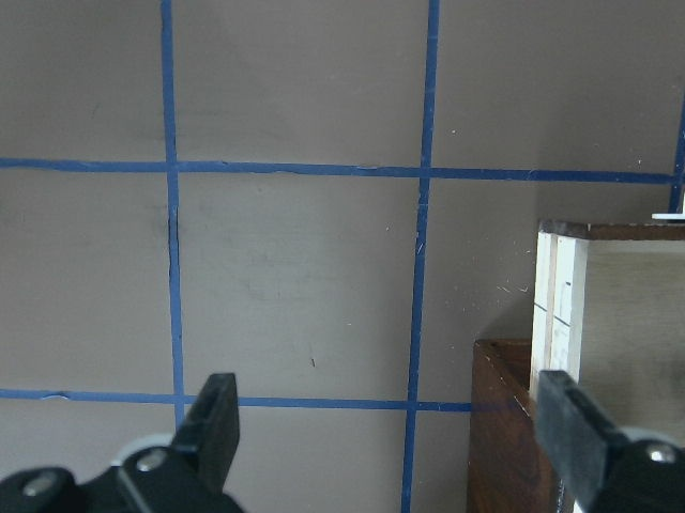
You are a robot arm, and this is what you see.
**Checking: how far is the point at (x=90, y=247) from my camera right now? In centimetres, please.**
Roughly 48.1cm.

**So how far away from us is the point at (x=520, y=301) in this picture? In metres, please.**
Its depth is about 0.487m.

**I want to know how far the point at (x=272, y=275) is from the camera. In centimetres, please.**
48.4cm from the camera.

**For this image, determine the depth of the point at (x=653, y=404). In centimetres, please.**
36.8cm.

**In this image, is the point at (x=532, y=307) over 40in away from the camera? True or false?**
false

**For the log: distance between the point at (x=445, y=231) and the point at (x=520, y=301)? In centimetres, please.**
The distance is about 10.2cm.

